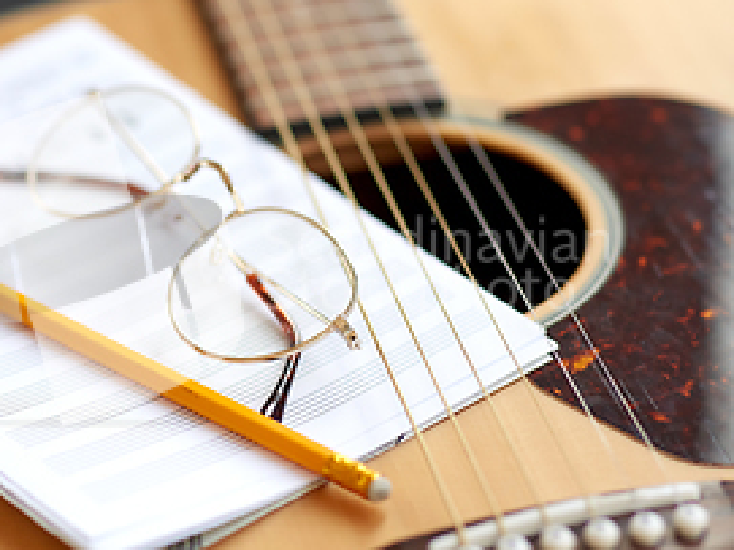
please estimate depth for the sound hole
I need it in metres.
0.602
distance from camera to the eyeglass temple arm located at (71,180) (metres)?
0.574
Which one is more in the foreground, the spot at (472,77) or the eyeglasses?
eyeglasses
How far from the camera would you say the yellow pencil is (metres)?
0.497
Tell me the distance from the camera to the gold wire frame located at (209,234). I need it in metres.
0.536
